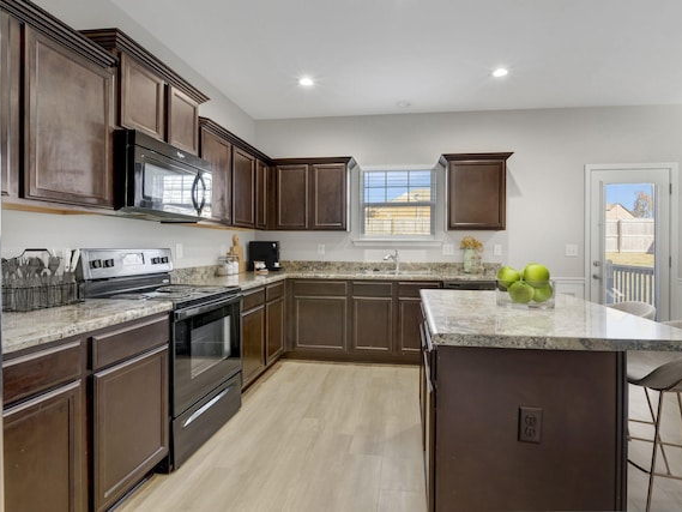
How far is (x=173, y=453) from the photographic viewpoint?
201cm

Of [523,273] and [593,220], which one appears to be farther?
[593,220]

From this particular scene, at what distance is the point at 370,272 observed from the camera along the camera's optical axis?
4022mm

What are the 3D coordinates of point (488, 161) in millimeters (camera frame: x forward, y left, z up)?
(3813, -1583, 1014)

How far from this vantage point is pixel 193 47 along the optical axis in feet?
9.66

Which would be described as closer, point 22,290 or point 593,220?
point 22,290

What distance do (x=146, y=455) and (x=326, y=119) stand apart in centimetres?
379

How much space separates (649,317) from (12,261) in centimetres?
325

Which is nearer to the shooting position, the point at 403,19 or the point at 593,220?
the point at 403,19

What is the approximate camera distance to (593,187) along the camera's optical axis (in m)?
3.89

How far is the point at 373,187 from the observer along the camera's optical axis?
4386mm

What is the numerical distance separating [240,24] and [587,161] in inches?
147

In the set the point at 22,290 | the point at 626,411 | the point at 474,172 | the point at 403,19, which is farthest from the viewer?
the point at 474,172

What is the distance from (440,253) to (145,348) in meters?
3.23

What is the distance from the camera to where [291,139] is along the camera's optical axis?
4.50 meters

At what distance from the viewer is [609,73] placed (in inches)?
125

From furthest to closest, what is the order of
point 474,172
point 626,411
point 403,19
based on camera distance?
point 474,172, point 403,19, point 626,411

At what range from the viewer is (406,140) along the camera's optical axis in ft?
14.0

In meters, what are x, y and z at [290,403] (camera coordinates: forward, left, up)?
(2.86, 0.39, -1.16)

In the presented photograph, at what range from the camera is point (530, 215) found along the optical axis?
403 cm

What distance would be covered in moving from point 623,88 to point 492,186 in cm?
151

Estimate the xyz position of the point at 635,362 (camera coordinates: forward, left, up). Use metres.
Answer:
(1.82, -1.53, -0.55)

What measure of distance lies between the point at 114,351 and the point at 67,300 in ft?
1.62
